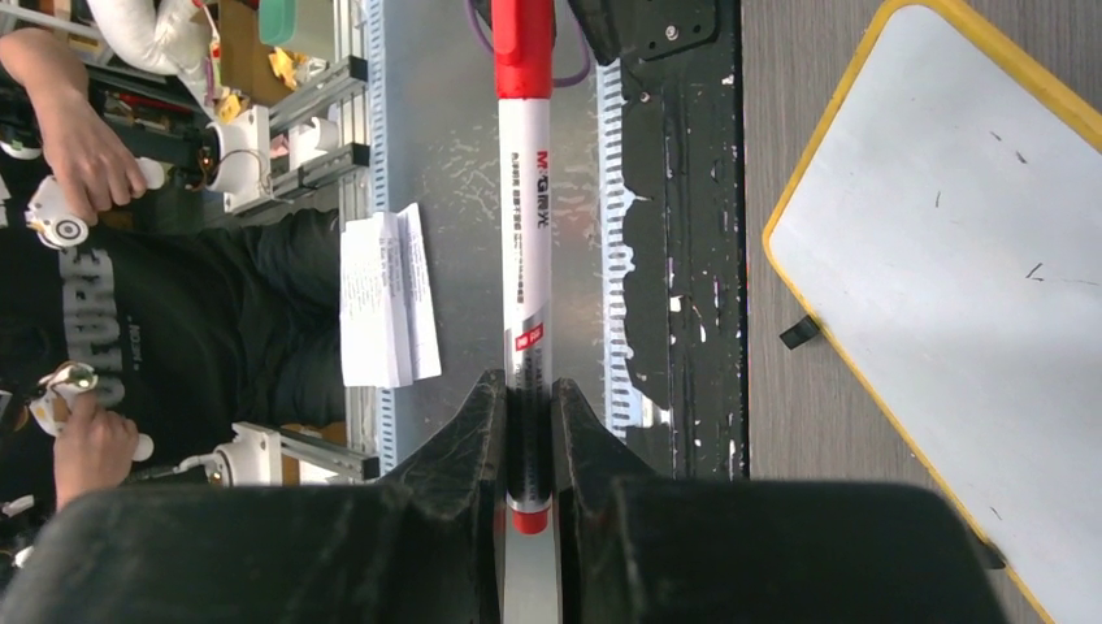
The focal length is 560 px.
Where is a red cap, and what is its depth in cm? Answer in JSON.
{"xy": [529, 72], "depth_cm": 10.2}
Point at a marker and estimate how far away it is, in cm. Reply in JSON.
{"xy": [529, 402], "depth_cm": 12.3}
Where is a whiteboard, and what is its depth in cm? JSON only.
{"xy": [935, 228], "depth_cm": 24.3}
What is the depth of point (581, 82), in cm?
52.1
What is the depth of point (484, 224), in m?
0.61
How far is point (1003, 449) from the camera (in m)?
0.27
